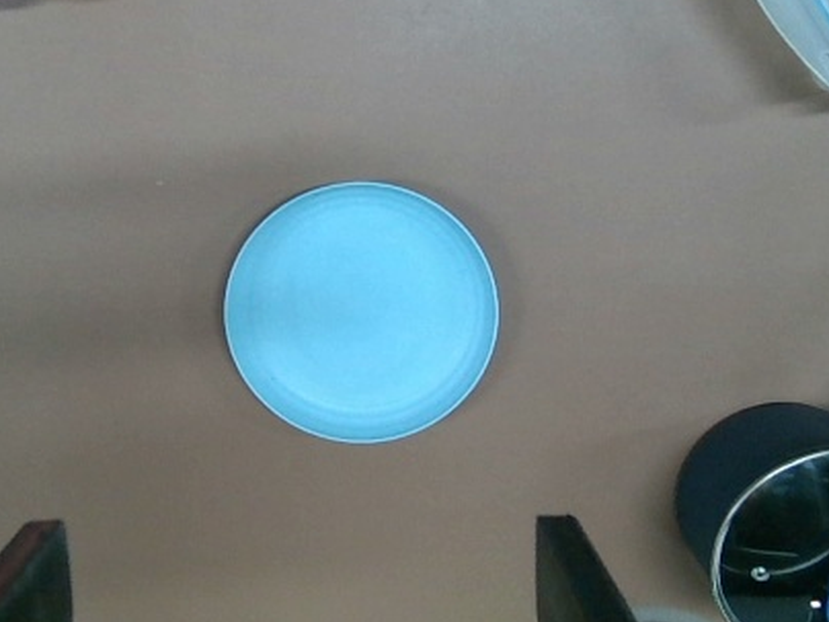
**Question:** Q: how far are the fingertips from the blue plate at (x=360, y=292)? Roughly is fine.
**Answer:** 0.44 m

